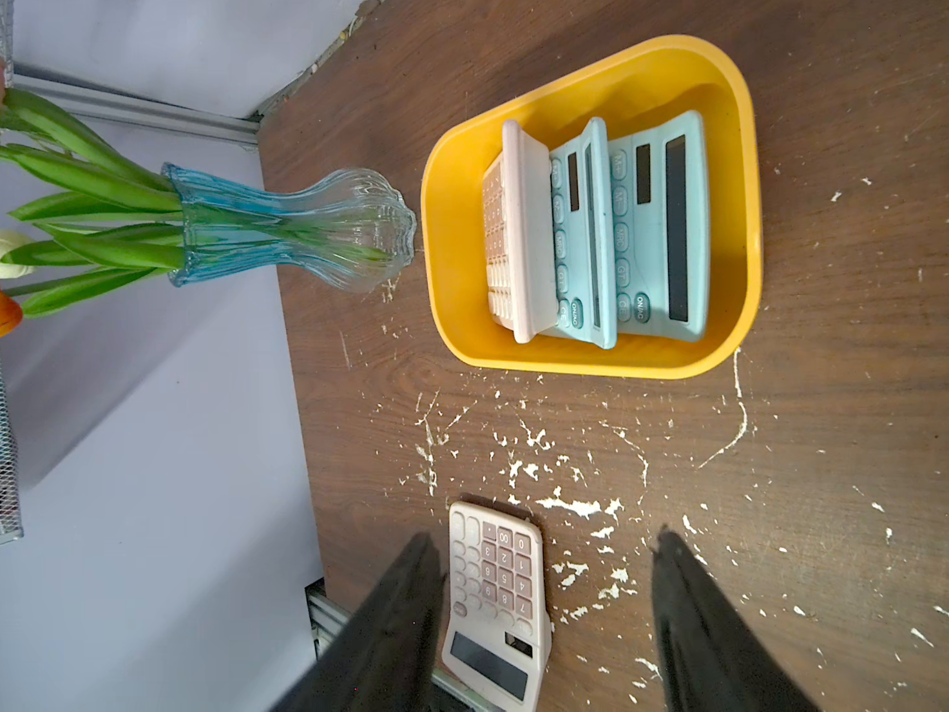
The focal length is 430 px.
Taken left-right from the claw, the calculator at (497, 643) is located 0.041 m to the left.
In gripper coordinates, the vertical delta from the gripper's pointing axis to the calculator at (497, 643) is 0.340 m down.
